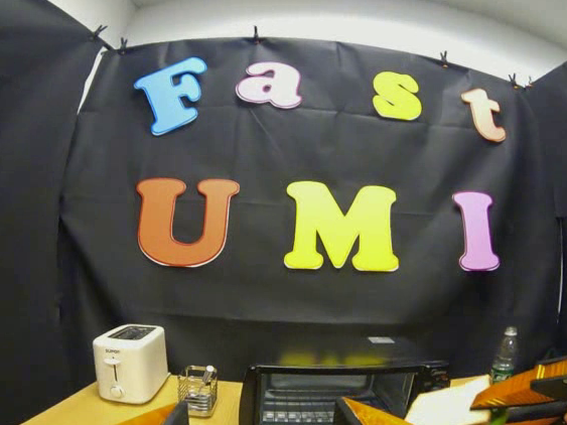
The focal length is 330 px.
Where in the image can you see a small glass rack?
[198,388]

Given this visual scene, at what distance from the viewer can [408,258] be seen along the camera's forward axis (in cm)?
88.2

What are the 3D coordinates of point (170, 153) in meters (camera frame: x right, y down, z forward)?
(-0.346, -0.220, 0.953)

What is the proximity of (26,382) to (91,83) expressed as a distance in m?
1.157

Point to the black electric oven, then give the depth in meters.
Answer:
(322,392), 0.565 meters

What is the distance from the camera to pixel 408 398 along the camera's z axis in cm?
40.1

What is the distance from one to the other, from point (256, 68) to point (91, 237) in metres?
0.850

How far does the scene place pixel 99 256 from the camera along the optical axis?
2.714 feet

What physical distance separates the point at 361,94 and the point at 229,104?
1.499ft

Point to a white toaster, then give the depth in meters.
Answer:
[128,363], 0.499 meters

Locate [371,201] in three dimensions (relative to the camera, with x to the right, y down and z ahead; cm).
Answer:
(26.5, -4.2, 95.5)

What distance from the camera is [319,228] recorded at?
92.5 cm

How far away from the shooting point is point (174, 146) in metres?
0.960

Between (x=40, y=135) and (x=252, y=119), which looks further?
(x=252, y=119)

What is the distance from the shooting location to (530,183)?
0.894 metres

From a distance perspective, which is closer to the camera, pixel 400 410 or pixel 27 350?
pixel 400 410

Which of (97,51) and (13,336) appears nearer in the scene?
(13,336)

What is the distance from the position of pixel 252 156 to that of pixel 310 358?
70.8cm

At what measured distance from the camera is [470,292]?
0.833m

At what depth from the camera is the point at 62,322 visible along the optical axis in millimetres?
739
